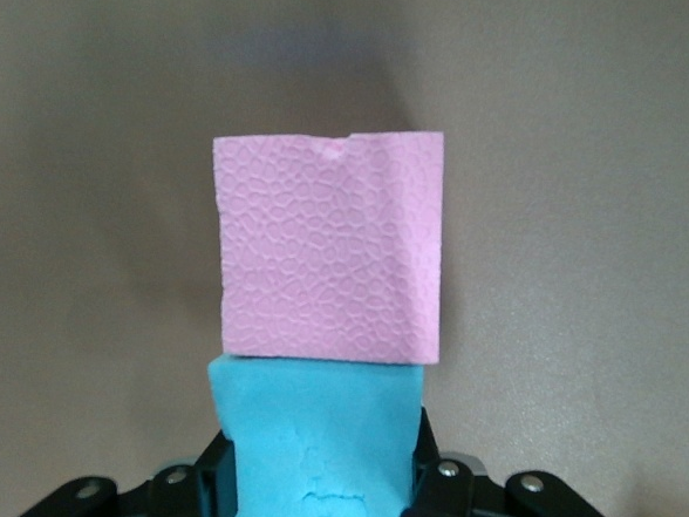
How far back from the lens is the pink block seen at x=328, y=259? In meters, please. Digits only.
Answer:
0.117
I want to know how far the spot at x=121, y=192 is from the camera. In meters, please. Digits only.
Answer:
0.188
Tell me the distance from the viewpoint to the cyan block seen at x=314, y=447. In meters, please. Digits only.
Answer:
0.127
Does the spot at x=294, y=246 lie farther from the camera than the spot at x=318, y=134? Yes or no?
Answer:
No.
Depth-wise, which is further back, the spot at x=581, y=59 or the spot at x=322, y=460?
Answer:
spot at x=581, y=59
